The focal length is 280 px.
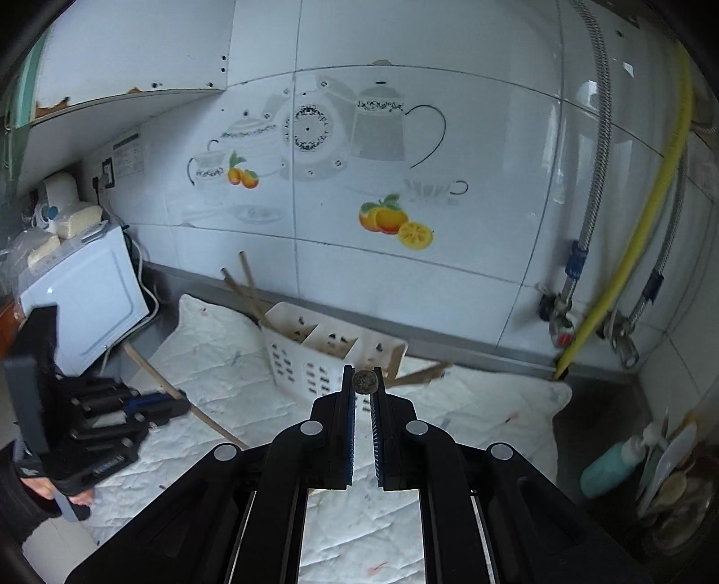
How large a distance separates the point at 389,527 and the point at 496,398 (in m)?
0.258

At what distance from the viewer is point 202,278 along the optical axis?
51.5 centimetres

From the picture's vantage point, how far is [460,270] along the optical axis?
0.346m

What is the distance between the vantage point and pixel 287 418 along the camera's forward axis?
0.395 metres

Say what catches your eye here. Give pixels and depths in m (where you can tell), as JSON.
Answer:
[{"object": "tiled wall", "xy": [405, 148], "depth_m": 0.285}, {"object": "microwave", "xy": [86, 301]}, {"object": "teal bottle", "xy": [607, 467]}, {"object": "yellow hose", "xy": [634, 245]}, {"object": "chopstick", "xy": [364, 381], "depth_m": 0.112}]

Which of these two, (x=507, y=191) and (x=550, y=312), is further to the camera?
(x=550, y=312)

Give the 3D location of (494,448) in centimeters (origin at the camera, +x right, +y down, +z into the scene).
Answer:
(4.0, 4.2, 6.6)

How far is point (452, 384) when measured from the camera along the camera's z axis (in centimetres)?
40.2

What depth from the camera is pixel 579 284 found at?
0.286m

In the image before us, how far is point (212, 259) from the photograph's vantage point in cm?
48.7

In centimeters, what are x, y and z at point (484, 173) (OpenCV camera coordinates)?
(14.5, -15.3, 26.9)

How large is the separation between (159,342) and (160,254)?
214mm

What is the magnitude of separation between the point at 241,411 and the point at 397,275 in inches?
12.66

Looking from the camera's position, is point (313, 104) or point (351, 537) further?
point (313, 104)

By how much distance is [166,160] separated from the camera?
0.387 m

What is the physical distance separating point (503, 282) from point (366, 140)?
253mm

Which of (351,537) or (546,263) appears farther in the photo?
(546,263)

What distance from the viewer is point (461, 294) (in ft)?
1.196
